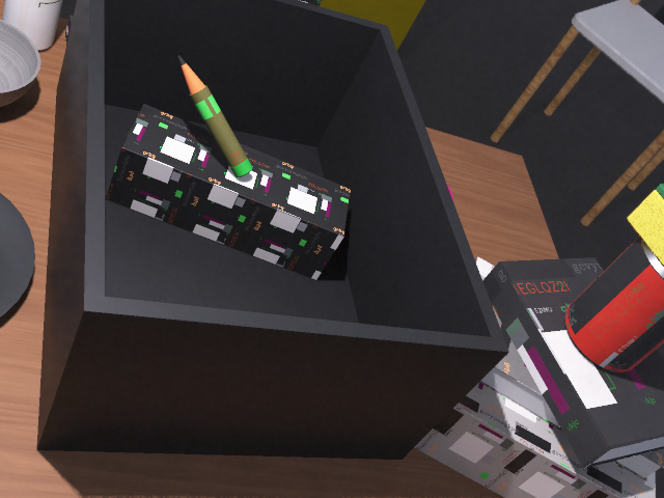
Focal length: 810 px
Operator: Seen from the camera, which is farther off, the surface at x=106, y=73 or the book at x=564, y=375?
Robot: The surface at x=106, y=73 is deeper.
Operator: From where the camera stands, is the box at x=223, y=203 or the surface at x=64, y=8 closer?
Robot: Should be the box at x=223, y=203.
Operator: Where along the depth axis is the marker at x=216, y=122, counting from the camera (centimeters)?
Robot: Approximately 70.9 cm.
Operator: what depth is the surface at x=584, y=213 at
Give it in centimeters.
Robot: 247.2 cm or so.
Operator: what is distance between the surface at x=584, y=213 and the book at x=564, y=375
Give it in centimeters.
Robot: Roughly 192.1 cm.
